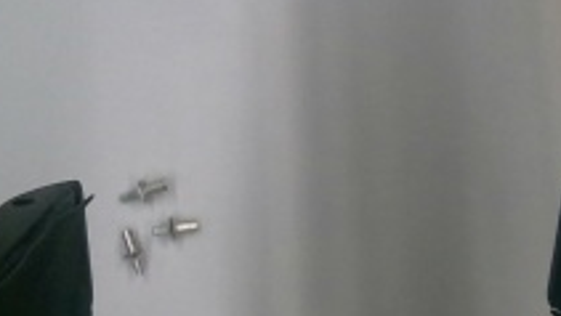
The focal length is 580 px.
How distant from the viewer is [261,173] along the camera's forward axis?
0.225 metres

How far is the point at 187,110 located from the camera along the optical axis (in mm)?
223

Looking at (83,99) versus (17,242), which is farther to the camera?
(83,99)

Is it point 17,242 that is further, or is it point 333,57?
point 333,57

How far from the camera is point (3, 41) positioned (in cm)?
21.6

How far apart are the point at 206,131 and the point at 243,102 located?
0.062 ft

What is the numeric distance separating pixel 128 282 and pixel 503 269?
0.148 m

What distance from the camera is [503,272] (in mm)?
235

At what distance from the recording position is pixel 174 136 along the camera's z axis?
0.725 ft

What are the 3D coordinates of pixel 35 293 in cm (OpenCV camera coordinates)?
(-3.2, 1.7, 7.3)

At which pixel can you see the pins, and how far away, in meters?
(182, 227), 0.216 meters

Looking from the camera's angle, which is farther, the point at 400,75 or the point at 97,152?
the point at 400,75

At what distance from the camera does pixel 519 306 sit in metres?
0.234

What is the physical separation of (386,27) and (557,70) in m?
0.078

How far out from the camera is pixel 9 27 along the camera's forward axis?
217 millimetres

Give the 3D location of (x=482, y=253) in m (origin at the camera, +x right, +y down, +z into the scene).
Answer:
(0.082, 0.039, 0.235)

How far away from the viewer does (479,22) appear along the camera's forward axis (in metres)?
0.250

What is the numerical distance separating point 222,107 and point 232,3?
0.140 ft
